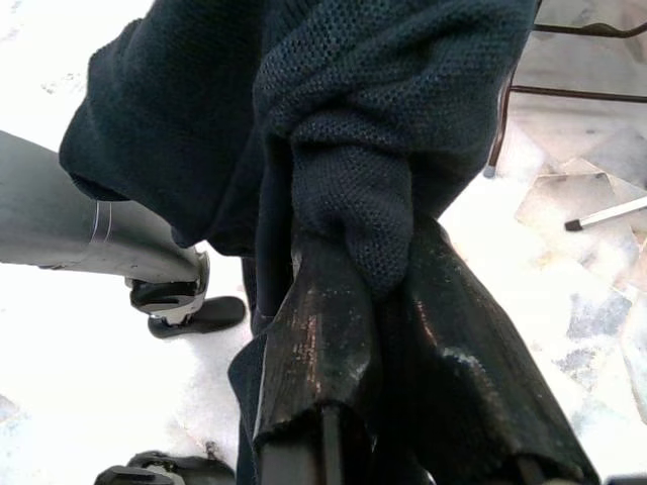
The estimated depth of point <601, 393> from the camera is 0.82 meters.
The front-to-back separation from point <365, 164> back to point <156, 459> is 0.59 meters.
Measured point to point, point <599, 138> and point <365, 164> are 1.31 meters apart.
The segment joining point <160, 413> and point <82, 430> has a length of 0.13 meters.
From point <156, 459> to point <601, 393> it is 0.85 meters.
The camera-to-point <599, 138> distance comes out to 1.11 meters.
